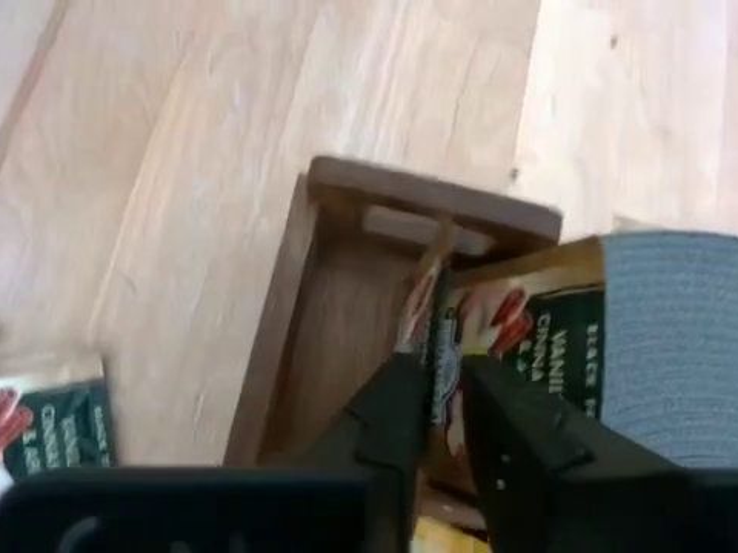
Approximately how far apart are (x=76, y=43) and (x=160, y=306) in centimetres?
11.1

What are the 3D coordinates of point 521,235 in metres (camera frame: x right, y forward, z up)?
(0.041, 0.132, 0.011)

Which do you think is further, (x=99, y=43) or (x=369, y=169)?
(x=99, y=43)

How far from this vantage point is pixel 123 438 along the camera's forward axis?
6.80 inches

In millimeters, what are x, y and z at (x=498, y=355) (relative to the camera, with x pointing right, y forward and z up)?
(35, 135, -21)

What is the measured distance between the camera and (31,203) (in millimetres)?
187

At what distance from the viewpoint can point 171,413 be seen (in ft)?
0.576

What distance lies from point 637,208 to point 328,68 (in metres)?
0.141

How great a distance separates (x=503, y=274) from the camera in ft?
0.470

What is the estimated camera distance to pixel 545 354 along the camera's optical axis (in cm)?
12.4

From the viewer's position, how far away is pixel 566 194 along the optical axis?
0.205 meters

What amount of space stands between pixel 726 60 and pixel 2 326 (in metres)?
0.319

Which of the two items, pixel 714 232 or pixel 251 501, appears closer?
pixel 251 501

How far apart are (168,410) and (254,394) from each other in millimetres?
61

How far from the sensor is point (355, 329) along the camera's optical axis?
0.590ft

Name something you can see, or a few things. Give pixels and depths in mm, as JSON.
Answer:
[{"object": "beige-green sachet", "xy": [543, 331], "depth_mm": 126}, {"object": "round grey mat", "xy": [728, 354], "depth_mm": 194}]

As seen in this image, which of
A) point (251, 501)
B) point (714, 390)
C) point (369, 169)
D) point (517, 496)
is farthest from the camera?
point (714, 390)

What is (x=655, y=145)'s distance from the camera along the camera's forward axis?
213mm
